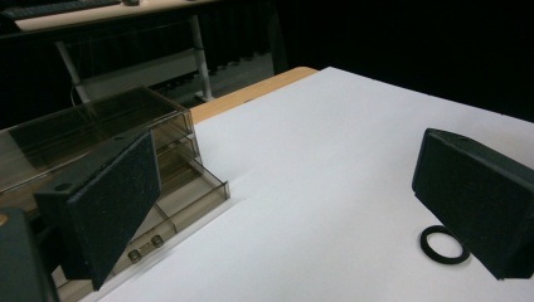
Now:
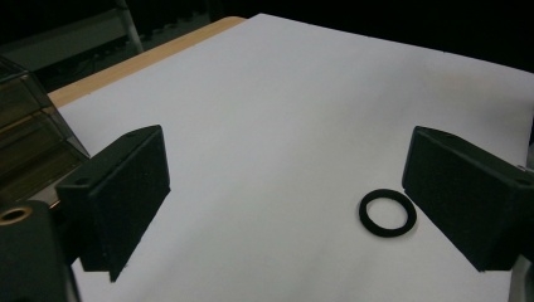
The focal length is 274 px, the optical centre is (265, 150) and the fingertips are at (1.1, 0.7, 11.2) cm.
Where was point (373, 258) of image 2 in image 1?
[433, 279]
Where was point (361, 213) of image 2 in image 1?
[422, 242]
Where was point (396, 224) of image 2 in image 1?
[452, 254]
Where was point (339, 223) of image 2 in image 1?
[403, 247]
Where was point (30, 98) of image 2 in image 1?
[184, 128]
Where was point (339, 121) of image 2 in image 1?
[401, 167]
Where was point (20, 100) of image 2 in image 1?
[177, 128]
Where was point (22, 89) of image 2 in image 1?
[181, 122]
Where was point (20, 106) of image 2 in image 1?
[176, 132]
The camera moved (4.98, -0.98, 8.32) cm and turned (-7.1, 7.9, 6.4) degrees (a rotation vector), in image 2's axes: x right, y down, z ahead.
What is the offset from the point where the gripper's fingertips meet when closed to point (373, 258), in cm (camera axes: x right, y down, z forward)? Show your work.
Same point in image 1: (433, 279)
Lens distortion: small
With the camera's turn undone = (433, 279) rotated by (7.1, -7.9, -6.4) degrees = (389, 217)
Parallax in y = 217 - 258 = -41 px
Pixels from centre = 217 - 150 = 67 px
Depth = (focal length * move down - pixels from centre * move ahead) / parallax = (274 * (-0.98) - 67 * 8.32) / (-41) = (-268.52 - 557.44) / (-41) = -825.96 / (-41) = 20.1 cm
Right of the camera = (x - centre x) * depth / focal length = (373 - 265) * 20.1 / 274 = 7.9 cm
Down from the camera = (y - centre y) * depth / focal length = (258 - 150) * 20.1 / 274 = 7.9 cm
Offset = (right, down, depth) - fingertips = (7.9, 7.9, 20.1) - (1.1, 0.7, 11.2) = (6.8, 7.2, 8.9) cm
Between the fingers? no
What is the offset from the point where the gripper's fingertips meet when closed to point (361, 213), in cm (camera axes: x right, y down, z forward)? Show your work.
Same point in image 1: (422, 242)
Lens distortion: small
With the camera's turn undone = (422, 242) rotated by (7.1, -7.9, -6.4) degrees = (378, 187)
Parallax in y = 187 - 213 = -26 px
Pixels from centre = 187 - 150 = 37 px
Depth = (focal length * move down - pixels from centre * move ahead) / parallax = (274 * (-0.98) - 37 * 8.32) / (-26) = (-268.52 - 307.84) / (-26) = -576.36 / (-26) = 22.2 cm
Right of the camera = (x - centre x) * depth / focal length = (361 - 265) * 22.2 / 274 = 7.8 cm
Down from the camera = (y - centre y) * depth / focal length = (213 - 150) * 22.2 / 274 = 5.1 cm
Offset = (right, down, depth) - fingertips = (7.8, 5.1, 22.2) - (1.1, 0.7, 11.2) = (6.7, 4.4, 11.0) cm
Between the fingers? no
